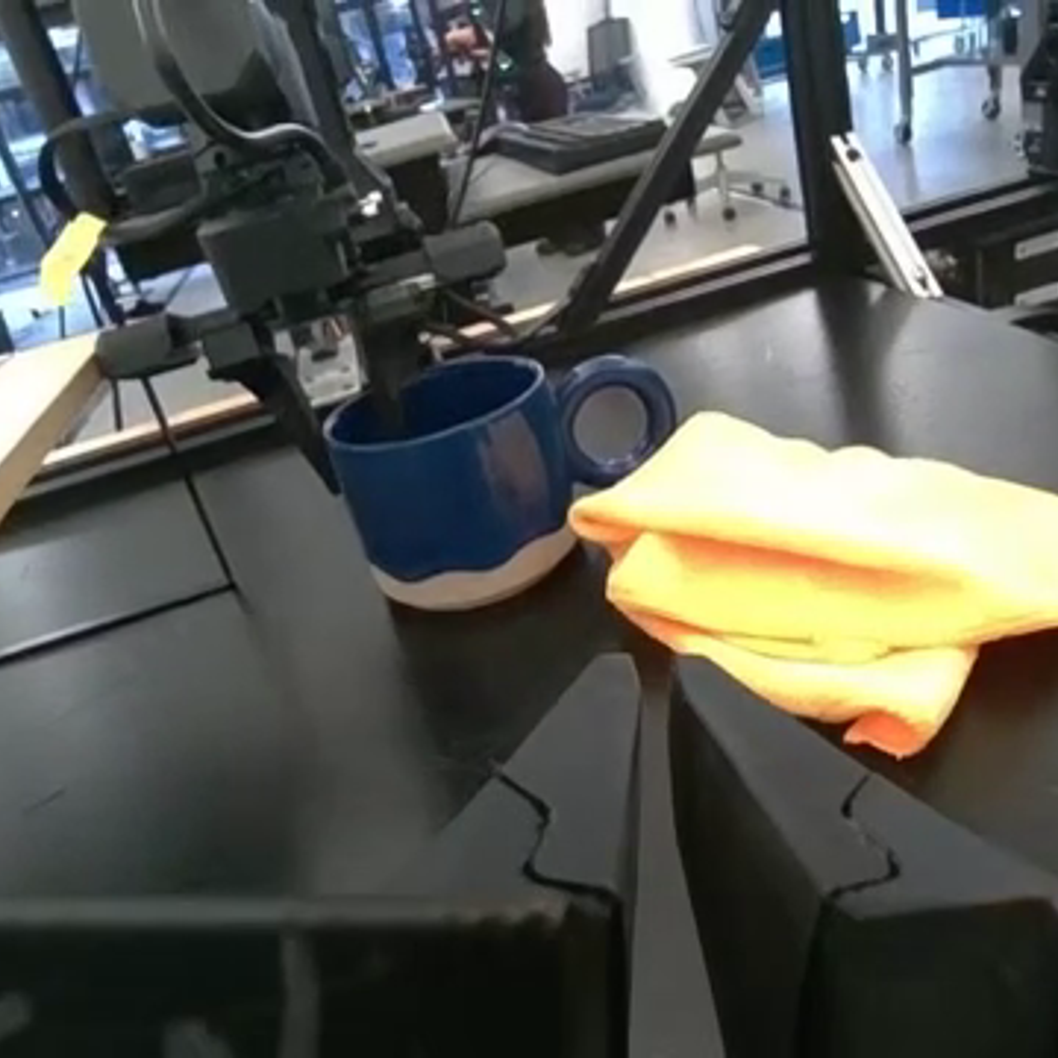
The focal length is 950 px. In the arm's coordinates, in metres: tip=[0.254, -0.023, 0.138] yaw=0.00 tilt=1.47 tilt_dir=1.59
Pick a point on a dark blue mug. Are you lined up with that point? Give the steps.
Dark blue mug: pixel (456, 489)
Where the gripper would land if lowered vertically: below the picture
Gap right in the picture ≈ -0.075 m
Gap up in the picture ≈ 0.275 m
Picture right, in the arm's axes = (cos(yaw), sin(yaw)) = (cos(0.00), sin(0.00)) = (1.000, 0.000)
Picture up, in the arm's axes = (-sin(yaw), cos(yaw)) = (0.000, 1.000)
Move = gap right * picture right + gap up * picture up = -0.075 * (1.000, 0.000) + 0.275 * (0.000, 1.000) = (-0.075, 0.275) m
New position = tip + move = (0.254, -0.023) + (-0.075, 0.275) = (0.179, 0.252) m
Distance to move = sqrt((-0.075)^2 + 0.275^2) = 0.285 m
Lined up (within 0.02 m)? 0.285 >= 0.02, so no
